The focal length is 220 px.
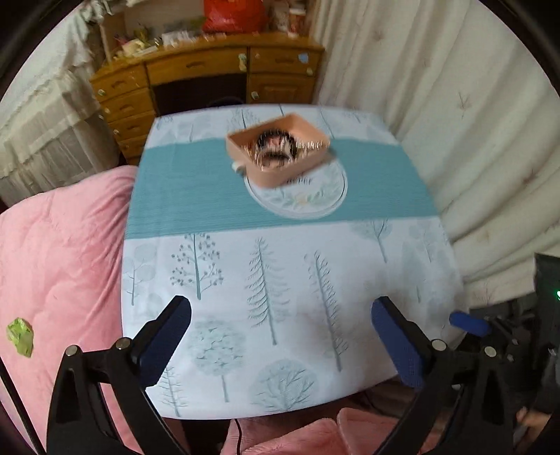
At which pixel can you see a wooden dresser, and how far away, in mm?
(205, 63), 702 mm

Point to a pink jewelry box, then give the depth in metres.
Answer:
[277,149], 0.382 metres

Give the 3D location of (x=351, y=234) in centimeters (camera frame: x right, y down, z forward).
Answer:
(12.7, -0.5, 36.3)

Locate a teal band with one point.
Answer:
[196,196]

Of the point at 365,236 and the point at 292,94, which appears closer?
the point at 365,236

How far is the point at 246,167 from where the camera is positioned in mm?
370

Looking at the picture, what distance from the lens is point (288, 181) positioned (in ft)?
1.295

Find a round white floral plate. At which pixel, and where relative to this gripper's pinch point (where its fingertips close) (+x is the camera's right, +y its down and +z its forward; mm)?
(308, 198), offset (54, -106, 254)

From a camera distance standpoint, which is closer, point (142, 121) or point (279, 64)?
point (279, 64)

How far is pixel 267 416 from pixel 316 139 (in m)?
0.518

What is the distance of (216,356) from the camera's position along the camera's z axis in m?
0.261

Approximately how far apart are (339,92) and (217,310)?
0.851 meters

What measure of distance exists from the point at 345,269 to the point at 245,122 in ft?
1.311

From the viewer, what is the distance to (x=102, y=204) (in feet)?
1.522

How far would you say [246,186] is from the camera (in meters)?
0.382

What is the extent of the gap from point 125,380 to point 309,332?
0.277 metres

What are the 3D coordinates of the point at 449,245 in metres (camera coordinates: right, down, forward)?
(0.393, 0.019, 0.383)

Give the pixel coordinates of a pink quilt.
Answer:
(60,252)

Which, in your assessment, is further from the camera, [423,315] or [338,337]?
[423,315]

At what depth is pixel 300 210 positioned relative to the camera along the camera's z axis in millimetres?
372

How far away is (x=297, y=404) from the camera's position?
9.47 inches

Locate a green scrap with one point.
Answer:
[20, 337]

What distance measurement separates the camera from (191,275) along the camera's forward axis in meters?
0.305
